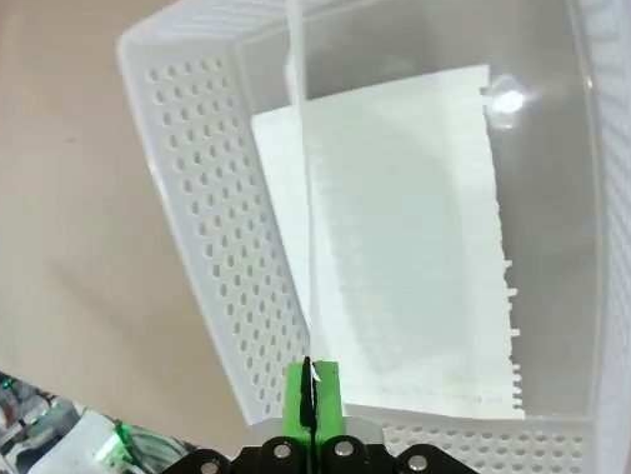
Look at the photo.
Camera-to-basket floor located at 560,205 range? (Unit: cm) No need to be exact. 20 cm
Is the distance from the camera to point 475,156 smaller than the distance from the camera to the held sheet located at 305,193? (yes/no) yes
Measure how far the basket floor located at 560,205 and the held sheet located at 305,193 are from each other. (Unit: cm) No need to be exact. 14 cm
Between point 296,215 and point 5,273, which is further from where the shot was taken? point 5,273
